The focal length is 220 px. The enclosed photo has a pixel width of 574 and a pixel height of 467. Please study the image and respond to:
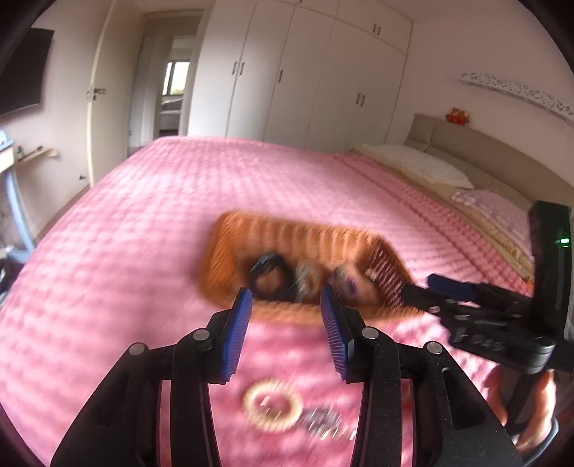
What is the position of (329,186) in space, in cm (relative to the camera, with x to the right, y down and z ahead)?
(15.2, -18.0, 75.6)

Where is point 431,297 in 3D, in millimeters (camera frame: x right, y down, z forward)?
(118, 49, 148)

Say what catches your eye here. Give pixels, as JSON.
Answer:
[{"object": "cream beaded bracelet", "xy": [273, 406]}]

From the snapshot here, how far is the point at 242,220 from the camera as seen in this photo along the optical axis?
13.38 inches

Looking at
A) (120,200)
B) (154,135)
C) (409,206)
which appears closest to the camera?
(120,200)

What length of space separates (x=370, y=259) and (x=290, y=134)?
1.873m

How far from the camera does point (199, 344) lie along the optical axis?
70 millimetres

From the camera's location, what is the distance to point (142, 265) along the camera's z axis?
270mm

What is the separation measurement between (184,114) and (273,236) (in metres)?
2.180

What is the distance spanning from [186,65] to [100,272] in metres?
4.259

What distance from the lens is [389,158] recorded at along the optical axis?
48.61 inches

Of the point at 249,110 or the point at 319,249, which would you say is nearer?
the point at 319,249

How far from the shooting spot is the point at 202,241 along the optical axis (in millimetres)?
349

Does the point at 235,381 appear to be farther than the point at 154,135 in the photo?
No

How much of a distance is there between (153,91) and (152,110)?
0.344m

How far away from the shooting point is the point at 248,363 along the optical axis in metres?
0.201

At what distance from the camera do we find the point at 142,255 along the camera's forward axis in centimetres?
28.5

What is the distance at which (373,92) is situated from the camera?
1834 mm
